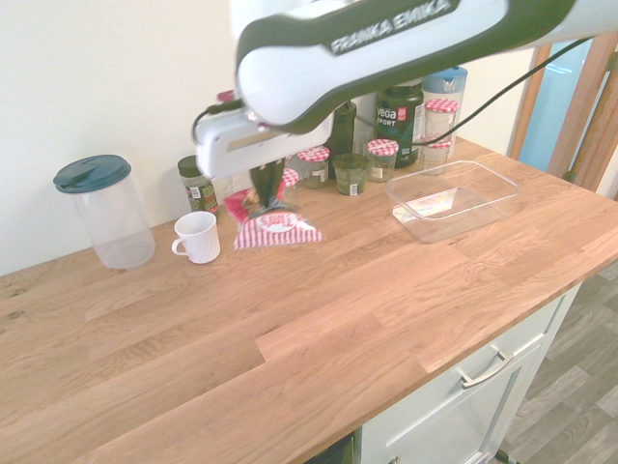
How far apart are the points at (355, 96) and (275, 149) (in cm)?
24.3
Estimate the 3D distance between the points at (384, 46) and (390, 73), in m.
0.019
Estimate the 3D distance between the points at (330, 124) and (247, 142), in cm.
13.3
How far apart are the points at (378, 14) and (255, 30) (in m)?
0.110
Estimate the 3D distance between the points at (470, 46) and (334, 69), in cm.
9.7
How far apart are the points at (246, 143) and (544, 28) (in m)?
0.346
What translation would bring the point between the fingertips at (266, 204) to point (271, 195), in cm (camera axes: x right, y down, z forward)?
1.2, -1.2, -2.3
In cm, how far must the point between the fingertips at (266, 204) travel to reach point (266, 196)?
3.1
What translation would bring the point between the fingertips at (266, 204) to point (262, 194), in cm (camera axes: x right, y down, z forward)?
-0.2, -1.2, -3.8
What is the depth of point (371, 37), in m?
0.269
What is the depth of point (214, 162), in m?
0.484
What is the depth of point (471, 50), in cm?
25.2
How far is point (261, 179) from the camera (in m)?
0.563
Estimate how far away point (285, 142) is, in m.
0.534
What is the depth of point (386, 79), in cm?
28.4
